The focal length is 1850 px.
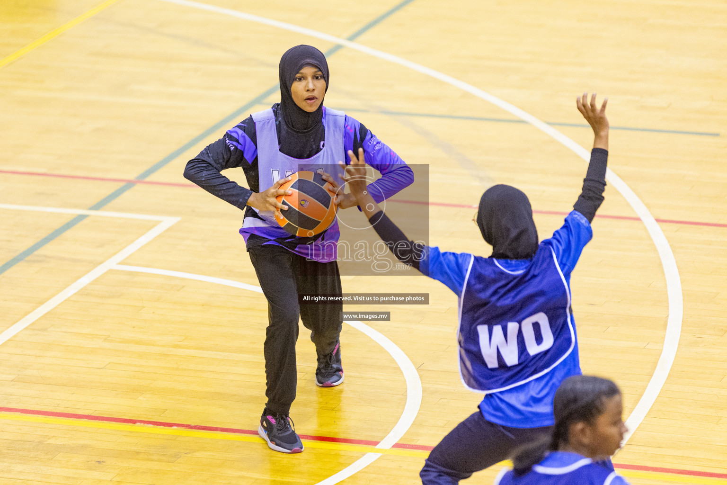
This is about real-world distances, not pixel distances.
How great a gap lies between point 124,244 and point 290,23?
11031mm

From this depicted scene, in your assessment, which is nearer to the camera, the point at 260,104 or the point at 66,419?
the point at 66,419

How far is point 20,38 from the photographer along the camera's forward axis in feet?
84.3

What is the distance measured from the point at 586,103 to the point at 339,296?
3031 mm

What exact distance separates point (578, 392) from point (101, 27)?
21327 millimetres

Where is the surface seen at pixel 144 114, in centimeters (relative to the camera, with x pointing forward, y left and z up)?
(2111, 250, 146)

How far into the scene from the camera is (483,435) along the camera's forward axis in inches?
304

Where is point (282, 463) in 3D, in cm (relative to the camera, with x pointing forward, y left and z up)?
(1061, 47, -127)

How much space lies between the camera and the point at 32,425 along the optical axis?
11.3 meters

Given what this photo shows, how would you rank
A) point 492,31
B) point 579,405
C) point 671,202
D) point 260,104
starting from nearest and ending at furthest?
1. point 579,405
2. point 671,202
3. point 260,104
4. point 492,31

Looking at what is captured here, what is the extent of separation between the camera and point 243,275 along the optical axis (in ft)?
49.2

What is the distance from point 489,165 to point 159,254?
4.24 meters

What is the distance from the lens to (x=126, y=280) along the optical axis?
1484 cm

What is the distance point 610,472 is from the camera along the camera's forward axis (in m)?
5.70

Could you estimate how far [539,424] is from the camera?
7578mm

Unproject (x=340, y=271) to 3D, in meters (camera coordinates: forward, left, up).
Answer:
(15.47, 0.20, -0.24)

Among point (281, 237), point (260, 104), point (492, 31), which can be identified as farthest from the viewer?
point (492, 31)

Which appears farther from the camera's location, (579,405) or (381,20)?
(381,20)

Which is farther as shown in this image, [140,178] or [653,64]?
[653,64]

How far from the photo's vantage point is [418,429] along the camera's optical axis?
11.2 meters

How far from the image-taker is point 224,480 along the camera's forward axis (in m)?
10.3

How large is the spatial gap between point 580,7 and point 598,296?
13.5 meters

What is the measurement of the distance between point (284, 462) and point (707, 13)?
17172 mm
